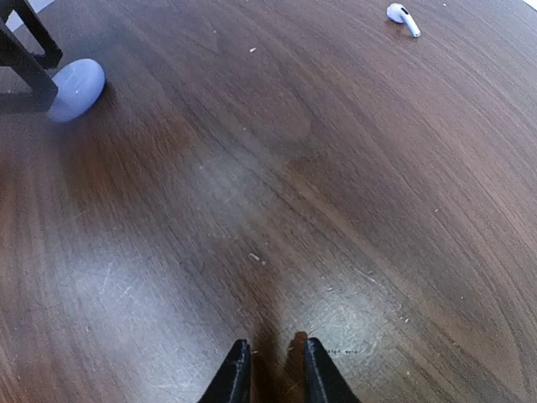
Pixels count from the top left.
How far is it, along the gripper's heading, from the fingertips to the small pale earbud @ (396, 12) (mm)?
148 millimetres
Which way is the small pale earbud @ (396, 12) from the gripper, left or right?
right
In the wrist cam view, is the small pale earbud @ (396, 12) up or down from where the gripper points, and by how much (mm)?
148 millimetres up
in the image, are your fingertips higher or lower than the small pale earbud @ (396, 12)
lower
